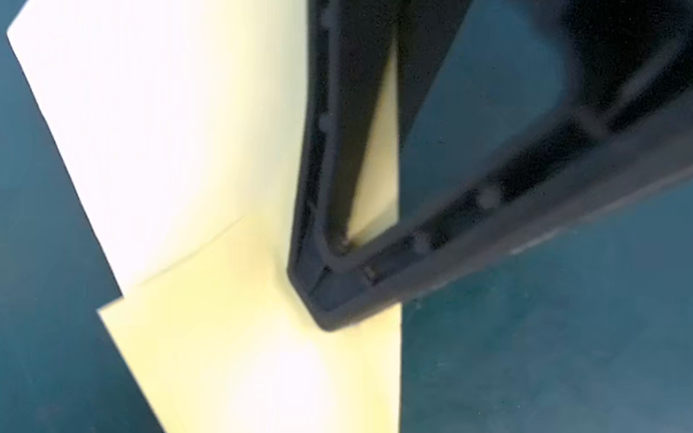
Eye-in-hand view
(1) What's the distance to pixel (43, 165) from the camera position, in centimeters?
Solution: 17.7 cm.
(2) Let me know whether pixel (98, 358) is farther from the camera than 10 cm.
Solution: Yes.
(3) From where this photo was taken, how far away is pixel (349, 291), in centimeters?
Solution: 10.0 cm.
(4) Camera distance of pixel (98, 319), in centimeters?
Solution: 15.9 cm.
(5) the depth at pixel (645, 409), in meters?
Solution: 0.138 m.
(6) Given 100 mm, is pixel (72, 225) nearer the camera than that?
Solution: No.
